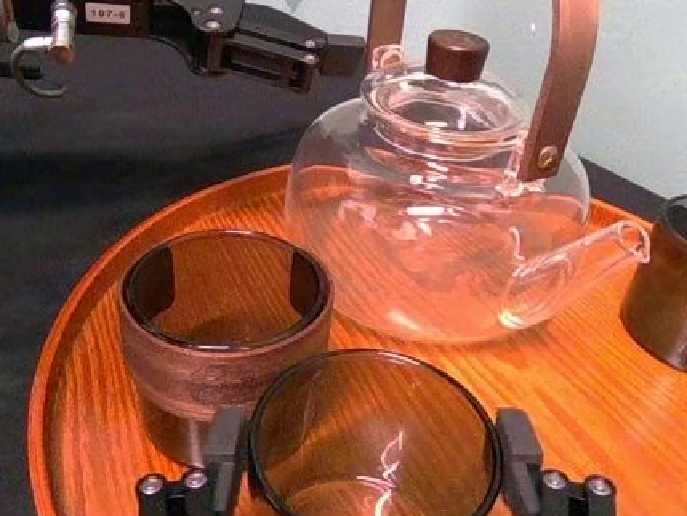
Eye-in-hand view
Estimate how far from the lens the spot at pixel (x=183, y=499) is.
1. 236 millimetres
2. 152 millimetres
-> 2. 152 millimetres
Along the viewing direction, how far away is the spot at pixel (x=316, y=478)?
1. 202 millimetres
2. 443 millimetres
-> 1. 202 millimetres
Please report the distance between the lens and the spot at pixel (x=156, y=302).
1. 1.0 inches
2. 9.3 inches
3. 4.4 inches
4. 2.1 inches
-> 2. 9.3 inches
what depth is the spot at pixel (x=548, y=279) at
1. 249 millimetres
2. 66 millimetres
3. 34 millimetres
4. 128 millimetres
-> 1. 249 millimetres
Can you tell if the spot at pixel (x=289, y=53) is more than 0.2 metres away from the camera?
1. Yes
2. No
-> 1. Yes
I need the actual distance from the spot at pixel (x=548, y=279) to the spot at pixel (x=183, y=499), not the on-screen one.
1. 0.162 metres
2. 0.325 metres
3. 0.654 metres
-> 1. 0.162 metres
